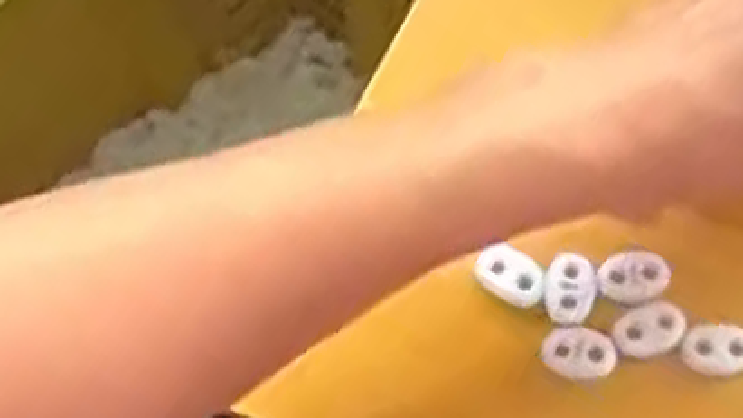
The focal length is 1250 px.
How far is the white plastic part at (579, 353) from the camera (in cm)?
38.2
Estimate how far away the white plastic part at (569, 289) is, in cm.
39.1
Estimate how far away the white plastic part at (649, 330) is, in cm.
38.6
